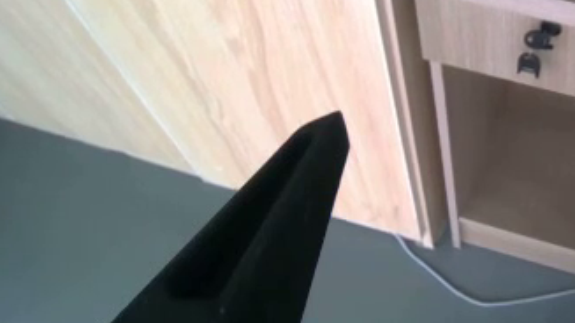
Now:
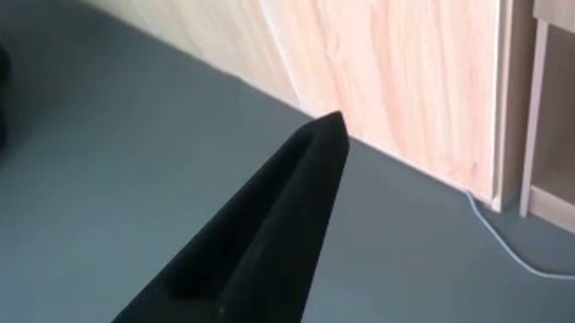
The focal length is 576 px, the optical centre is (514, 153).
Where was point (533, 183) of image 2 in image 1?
[461, 215]
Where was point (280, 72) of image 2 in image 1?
[166, 143]
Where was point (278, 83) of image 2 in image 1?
[167, 153]
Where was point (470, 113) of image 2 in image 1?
[378, 160]
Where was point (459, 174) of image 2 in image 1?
[382, 219]
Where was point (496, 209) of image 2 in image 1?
[428, 246]
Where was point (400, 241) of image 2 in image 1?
[331, 298]
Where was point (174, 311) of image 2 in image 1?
on the gripper
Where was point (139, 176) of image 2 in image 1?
[24, 281]
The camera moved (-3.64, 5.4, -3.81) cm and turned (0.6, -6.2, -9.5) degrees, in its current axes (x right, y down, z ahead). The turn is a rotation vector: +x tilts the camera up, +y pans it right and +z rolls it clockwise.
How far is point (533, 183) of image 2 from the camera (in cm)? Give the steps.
In image 1: (461, 215)
Lens distortion: small
Corrected for the turn = (461, 215) rotated by (-0.6, 6.2, 9.5) degrees = (513, 216)
Parallax in y = 216 - 183 = 33 px
Pixels from centre = 216 - 153 = 63 px
Depth = (focal length * move down - pixels from centre * move ahead) / parallax = (576 * 5.4 - 63 * (-3.81)) / 33 = (3110.4 - (-240.03)) / 33 = 3350.43 / 33 = 101.5 cm
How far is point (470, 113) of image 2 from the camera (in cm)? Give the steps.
In image 1: (378, 160)
Lens distortion: small
Corrected for the turn = (378, 160) rotated by (-0.6, 6.2, 9.5) degrees = (442, 149)
Parallax in y = 149 - 113 = 36 px
Pixels from centre = 149 - 153 = -4 px
Depth = (focal length * move down - pixels from centre * move ahead) / parallax = (576 * 5.4 - (-4) * (-3.81)) / 36 = (3110.4 - 15.24) / 36 = 3095.16 / 36 = 86.0 cm
